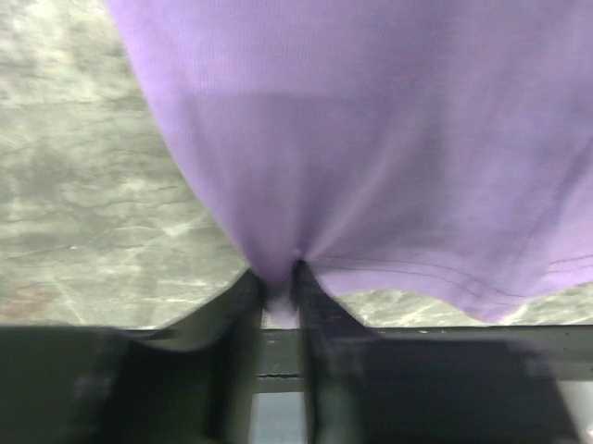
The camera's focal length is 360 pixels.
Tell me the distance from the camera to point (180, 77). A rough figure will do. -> 80mm
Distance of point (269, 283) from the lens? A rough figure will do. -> 141mm
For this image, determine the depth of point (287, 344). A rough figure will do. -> 221mm
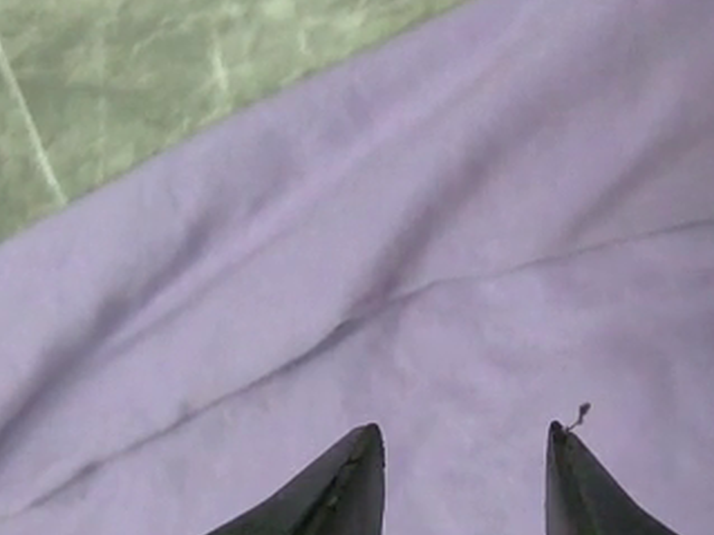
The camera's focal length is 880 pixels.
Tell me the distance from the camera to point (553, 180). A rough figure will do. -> 203mm
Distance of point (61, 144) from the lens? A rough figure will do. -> 266mm
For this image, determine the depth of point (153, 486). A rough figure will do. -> 269mm
